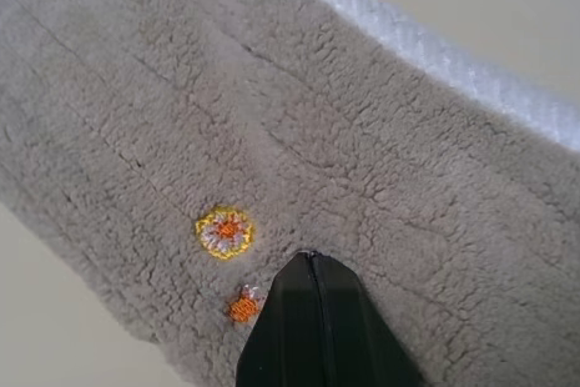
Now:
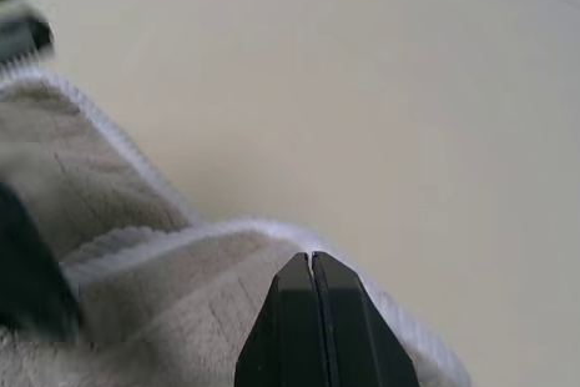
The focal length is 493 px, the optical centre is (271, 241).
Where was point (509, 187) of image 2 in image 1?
out of view
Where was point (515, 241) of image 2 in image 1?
out of view
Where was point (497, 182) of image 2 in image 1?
out of view
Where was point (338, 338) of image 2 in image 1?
on the gripper
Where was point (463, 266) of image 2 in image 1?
out of view
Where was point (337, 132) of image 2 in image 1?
out of view
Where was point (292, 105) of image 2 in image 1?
out of view
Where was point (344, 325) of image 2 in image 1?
on the gripper
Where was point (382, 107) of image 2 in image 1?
out of view
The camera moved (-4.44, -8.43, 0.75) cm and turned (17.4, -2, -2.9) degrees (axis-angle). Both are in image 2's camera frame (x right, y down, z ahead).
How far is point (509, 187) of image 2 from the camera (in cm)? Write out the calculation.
In image 1: out of view, so can't triangulate
Estimated depth ≈ 21.6 cm
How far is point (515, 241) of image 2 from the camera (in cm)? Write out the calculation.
In image 1: out of view, so can't triangulate
Estimated depth ≈ 20.4 cm
